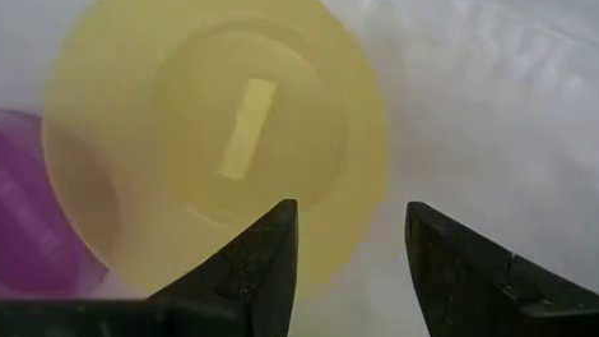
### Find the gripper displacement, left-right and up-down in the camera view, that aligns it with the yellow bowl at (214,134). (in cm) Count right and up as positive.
(-5, +0)

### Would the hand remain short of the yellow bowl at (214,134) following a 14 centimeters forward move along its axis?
No

